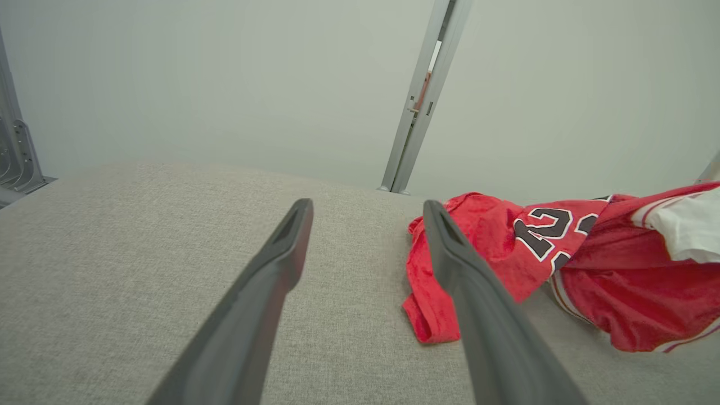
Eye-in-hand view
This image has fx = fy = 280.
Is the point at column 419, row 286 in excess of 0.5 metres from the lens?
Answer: No.
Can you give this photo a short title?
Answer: Gripper near a red jersey
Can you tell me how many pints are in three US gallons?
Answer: There are 24 US pints in three US gallons.
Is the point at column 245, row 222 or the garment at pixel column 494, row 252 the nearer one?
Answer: The garment at pixel column 494, row 252.
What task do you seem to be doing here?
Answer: I seem to be reaching toward a piece of clothing, perhaps to pick it up or fold it.
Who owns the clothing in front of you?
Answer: I can't tell who owns it from the photo.
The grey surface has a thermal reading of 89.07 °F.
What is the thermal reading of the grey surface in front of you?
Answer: The grey surface has a thermal reading of 89.07 °F.
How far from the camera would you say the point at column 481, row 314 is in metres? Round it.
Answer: 0.07 metres.
